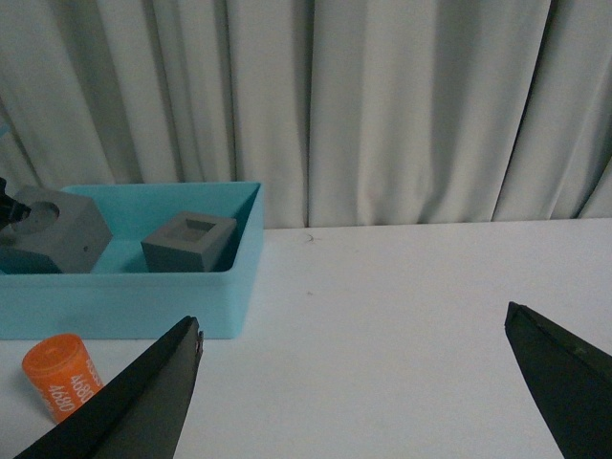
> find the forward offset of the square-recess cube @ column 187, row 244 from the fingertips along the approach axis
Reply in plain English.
Approximately 0.327 metres.
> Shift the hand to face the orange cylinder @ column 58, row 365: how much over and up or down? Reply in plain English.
You'd go 0.219 metres to the left and 0.187 metres down.
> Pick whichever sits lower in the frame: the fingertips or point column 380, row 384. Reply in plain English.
Point column 380, row 384 is lower in the frame.
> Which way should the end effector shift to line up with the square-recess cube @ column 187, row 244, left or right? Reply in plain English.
Left, that's it.
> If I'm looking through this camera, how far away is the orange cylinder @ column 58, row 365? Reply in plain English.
The depth is 0.320 metres.
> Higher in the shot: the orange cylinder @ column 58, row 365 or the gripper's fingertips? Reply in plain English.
The gripper's fingertips are higher in the shot.
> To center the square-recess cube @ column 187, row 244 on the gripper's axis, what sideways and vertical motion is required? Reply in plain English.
Aligning the claw with the square-recess cube @ column 187, row 244 in the end effector's frame takes 0.157 metres to the left and 0.178 metres down.
